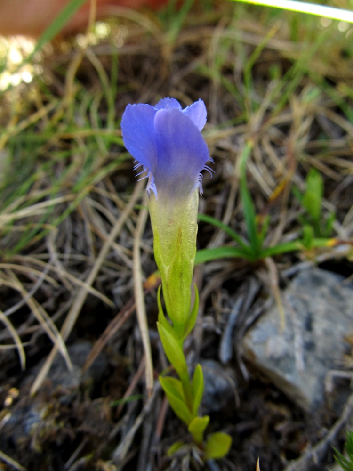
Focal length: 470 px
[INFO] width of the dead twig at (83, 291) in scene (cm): 0.2
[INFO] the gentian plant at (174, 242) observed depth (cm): 8.7
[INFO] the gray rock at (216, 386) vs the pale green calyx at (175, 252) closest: pale green calyx
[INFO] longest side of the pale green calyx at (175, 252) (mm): 26
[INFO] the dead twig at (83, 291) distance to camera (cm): 12.4
